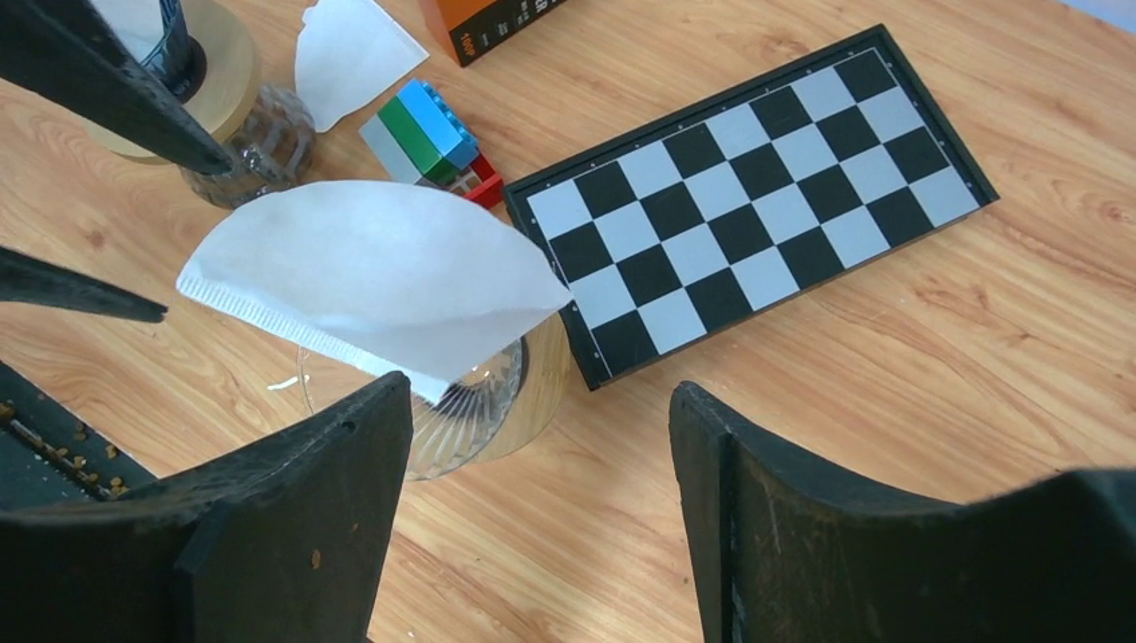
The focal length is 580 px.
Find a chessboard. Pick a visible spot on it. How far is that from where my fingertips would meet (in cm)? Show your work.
Where the fingertips would meet: pixel (539, 387), depth ≈ 14.9 cm
Chessboard: pixel (724, 208), depth ≈ 40.8 cm
Ahead = object depth - fingertip depth = 40.8 - 14.9 = 25.9 cm
Right of the fingertips ≈ 12.1 cm
Down from the fingertips ≈ -9.6 cm
Straight-line distance = sqrt(ahead^2 + right^2 + down^2) = sqrt(25.9^2 + 12.1^2 + (-9.6)^2) = 30.2 cm
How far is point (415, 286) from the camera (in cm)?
19.2
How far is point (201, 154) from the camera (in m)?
0.150
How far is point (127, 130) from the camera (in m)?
0.144
